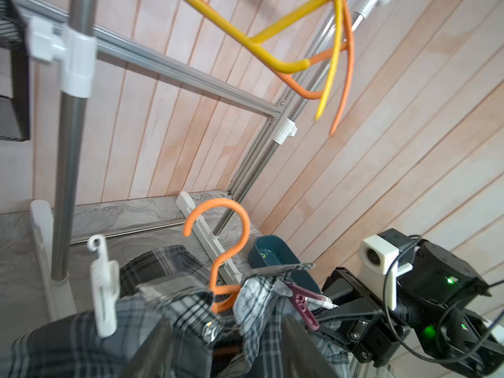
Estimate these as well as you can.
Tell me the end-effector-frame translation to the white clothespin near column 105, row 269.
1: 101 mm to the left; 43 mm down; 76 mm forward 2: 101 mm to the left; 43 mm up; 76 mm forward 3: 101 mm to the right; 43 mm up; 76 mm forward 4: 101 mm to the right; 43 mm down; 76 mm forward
1: 101 mm to the left; 43 mm down; 76 mm forward
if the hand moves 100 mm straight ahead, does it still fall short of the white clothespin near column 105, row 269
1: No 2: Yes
1: No
